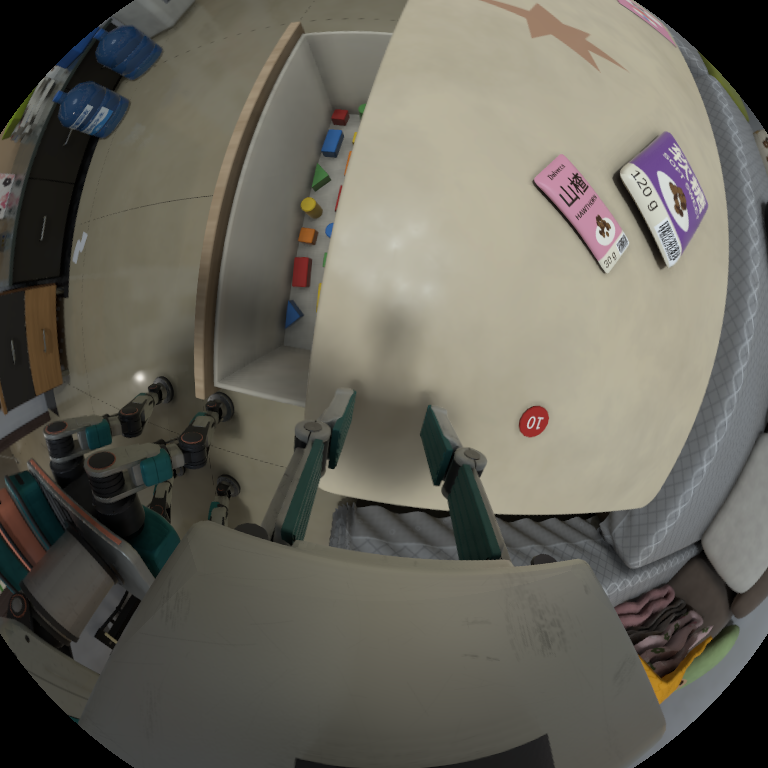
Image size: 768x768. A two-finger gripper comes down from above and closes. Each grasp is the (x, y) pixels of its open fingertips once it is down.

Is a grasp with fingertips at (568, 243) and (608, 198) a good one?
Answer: Yes

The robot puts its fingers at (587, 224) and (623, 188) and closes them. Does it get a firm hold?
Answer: No

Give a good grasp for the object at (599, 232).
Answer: [[567, 234], [601, 193]]

